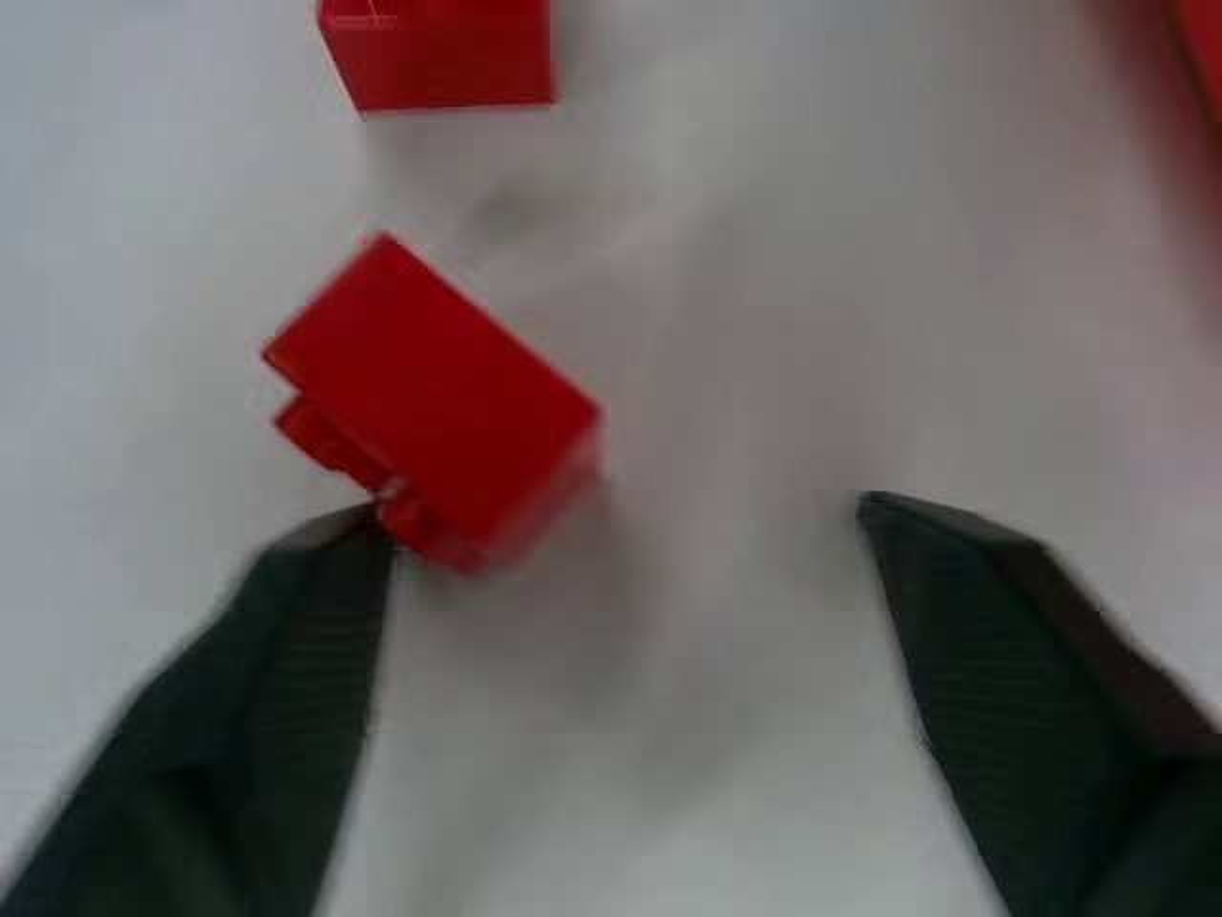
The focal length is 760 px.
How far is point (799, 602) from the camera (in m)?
0.104
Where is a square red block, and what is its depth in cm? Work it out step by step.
Location: (422, 402)
Edges: (362, 484), (503, 331)
Size in pixels = sqrt((503 - 362)**2 + (484 - 331)**2) = 208 px
True size ~ 2.4 cm
Distance = focal length * true size / size in pixels = 760 * 2.4 / 208 = 8.8 cm
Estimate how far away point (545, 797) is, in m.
0.098
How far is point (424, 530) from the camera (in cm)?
8.6
